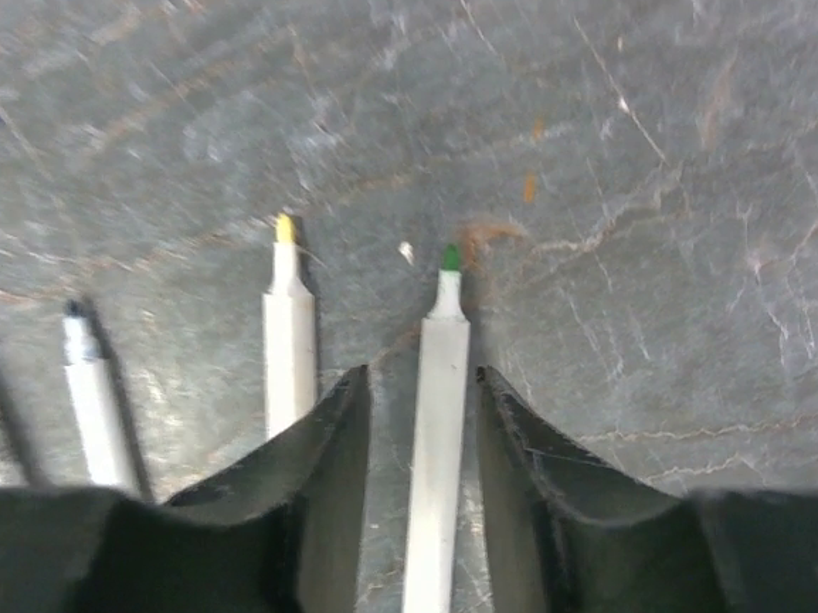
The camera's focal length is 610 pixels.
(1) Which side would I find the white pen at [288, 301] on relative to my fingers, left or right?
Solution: Left.
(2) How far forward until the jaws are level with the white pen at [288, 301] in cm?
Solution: 2.1 centimeters.
